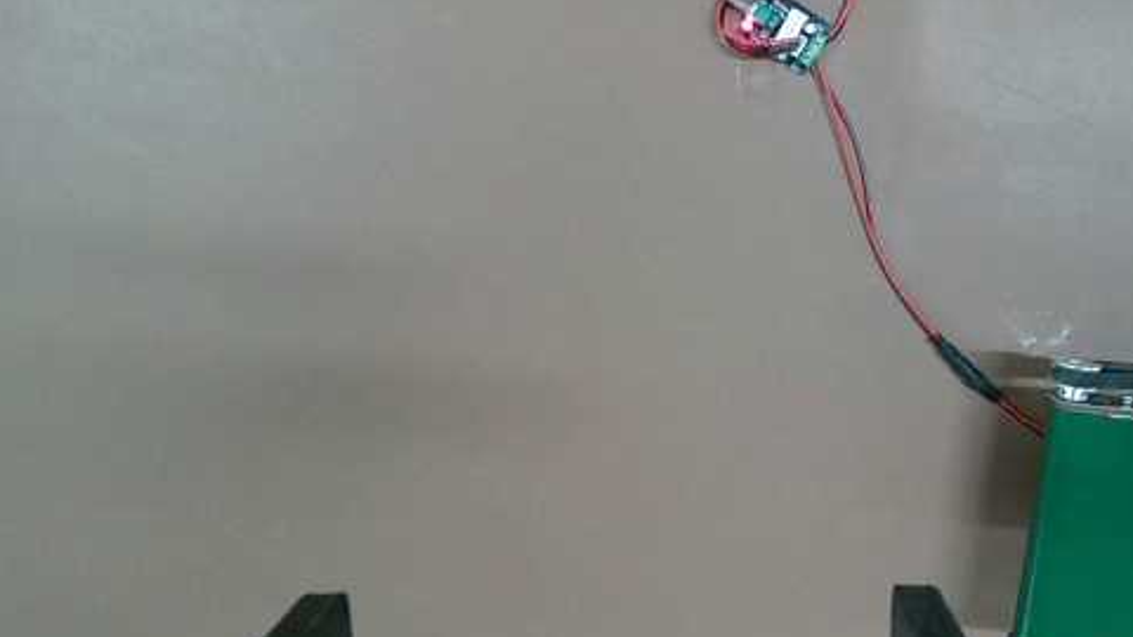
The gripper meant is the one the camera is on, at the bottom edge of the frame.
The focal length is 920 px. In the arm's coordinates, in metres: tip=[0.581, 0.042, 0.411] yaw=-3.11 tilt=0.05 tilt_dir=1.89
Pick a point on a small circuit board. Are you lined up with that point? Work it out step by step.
Small circuit board: at (775, 17)
Spot straight below the gripper: (660, 276)
Gap right in the picture ≈ 0.074 m
Gap up in the picture ≈ 0.158 m
Picture right, in the arm's axes = (cos(yaw), sin(yaw)) = (cos(-3.11), sin(-3.11)) = (-1.000, -0.032)
Picture up, in the arm's axes = (-sin(yaw), cos(yaw)) = (0.032, -1.000)
Move = gap right × picture right + gap up × picture up = 0.074 × (-1.000, -0.032) + 0.158 × (0.032, -1.000) = (-0.069, -0.160) m
Goal = tip + move = (0.581, 0.042) + (-0.069, -0.160) = (0.512, -0.118) m
Length of the move = √((-0.069)² + (-0.160)²) = 0.174 m
Lined up (within 0.02 m)? 0.174 ≥ 0.02, so no
